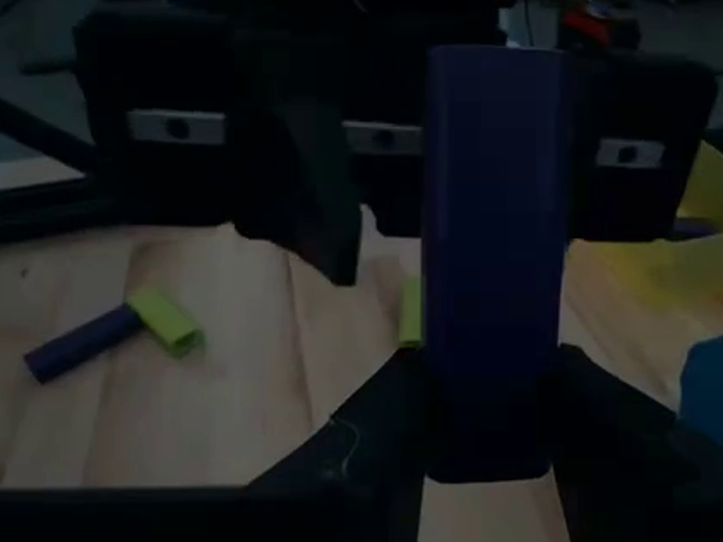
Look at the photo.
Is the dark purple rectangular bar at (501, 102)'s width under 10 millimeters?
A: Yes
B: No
B
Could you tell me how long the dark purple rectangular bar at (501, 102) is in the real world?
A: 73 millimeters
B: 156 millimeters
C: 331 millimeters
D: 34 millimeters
A
